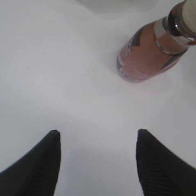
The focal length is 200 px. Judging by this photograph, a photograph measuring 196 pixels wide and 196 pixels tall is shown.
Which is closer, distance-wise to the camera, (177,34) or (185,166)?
(185,166)

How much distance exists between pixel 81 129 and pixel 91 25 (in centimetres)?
14.8

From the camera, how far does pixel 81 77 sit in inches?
10.89

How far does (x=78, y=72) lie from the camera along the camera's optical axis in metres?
0.276

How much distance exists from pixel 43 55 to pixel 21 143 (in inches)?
4.64

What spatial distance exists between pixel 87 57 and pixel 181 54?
131 mm

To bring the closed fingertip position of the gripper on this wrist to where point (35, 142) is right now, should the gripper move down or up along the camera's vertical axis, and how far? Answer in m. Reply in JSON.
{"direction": "down", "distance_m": 0.028}

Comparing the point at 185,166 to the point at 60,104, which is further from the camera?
the point at 60,104

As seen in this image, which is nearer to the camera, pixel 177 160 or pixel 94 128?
pixel 177 160

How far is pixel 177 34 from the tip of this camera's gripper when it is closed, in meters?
0.107

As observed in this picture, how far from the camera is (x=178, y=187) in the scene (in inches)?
2.64

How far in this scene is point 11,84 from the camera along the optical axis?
260 millimetres

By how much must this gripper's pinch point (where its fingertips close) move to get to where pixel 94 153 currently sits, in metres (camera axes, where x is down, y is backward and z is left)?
(0.047, -0.150, 0.006)

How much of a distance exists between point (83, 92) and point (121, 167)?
11.3cm

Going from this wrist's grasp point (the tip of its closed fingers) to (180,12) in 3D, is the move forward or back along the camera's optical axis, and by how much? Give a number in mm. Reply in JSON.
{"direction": "forward", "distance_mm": 30}

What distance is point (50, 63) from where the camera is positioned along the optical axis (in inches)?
10.66

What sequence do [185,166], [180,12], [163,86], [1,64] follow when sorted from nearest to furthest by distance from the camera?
[185,166]
[180,12]
[1,64]
[163,86]

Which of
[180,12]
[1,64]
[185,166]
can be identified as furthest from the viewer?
[1,64]

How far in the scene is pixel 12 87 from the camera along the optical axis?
260 millimetres

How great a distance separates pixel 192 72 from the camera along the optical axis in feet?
1.004

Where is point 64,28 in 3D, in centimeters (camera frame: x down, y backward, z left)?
(-9.7, -27.8, 4.7)

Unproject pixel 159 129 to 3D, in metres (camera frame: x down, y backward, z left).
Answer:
(0.044, -0.290, -0.088)

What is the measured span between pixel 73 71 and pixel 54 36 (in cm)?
5.6

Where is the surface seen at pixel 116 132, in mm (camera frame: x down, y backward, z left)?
(48, -279, -26)

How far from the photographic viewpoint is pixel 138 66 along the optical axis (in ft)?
0.731

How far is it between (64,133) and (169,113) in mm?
152

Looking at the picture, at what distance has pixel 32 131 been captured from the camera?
260 millimetres
